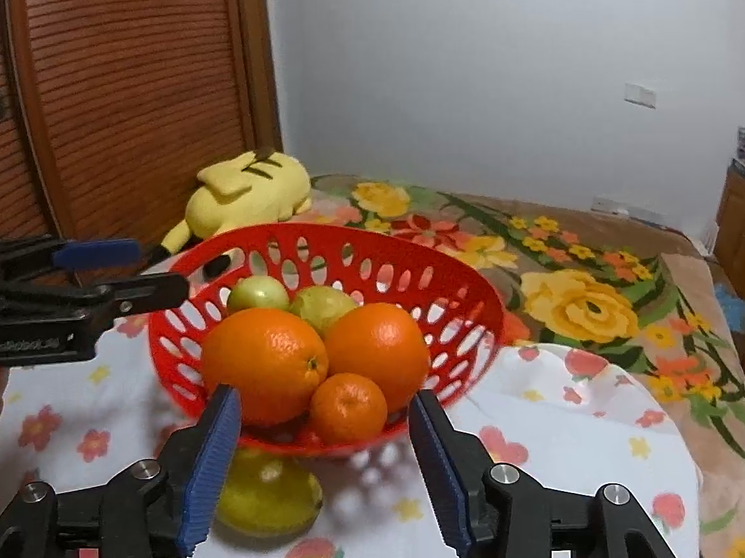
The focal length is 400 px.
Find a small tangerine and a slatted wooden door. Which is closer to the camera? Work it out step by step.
Small tangerine: at (349, 407), depth ≈ 21.7 cm
Slatted wooden door: at (77, 59), depth ≈ 62.6 cm
Comparison: 21.7 < 62.6
Answer: small tangerine
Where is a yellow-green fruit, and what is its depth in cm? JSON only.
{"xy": [270, 500], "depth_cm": 19.8}
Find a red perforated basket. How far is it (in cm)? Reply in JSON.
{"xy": [438, 278], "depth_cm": 31.9}
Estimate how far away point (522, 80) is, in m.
1.521
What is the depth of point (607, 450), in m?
0.236
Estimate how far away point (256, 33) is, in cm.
175.5
